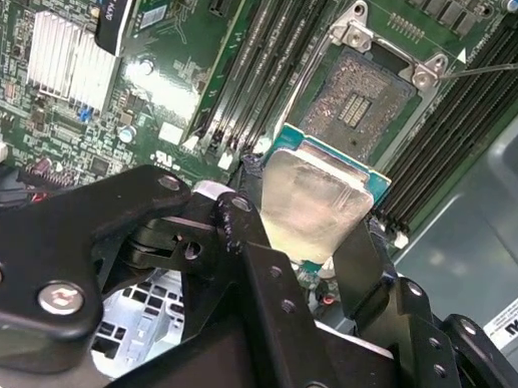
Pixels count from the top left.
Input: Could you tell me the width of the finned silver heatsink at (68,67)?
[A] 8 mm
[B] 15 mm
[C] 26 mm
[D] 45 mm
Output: [D]
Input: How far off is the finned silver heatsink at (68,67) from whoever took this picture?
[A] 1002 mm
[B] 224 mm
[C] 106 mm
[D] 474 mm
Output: [B]
